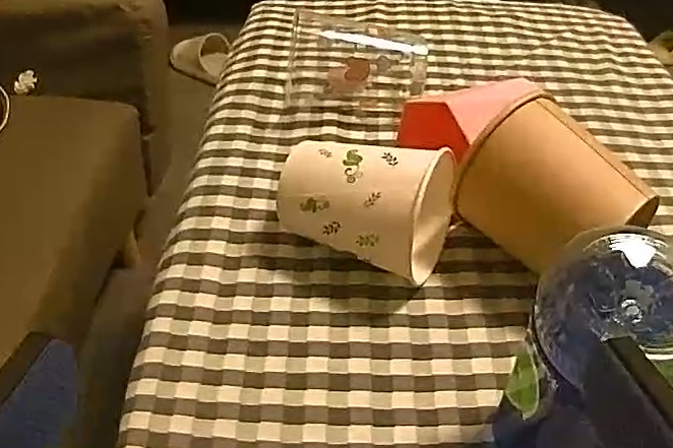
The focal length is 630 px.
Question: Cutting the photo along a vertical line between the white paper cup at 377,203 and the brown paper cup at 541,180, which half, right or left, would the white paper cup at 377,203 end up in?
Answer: Left.

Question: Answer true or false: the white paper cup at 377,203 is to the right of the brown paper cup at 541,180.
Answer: False.

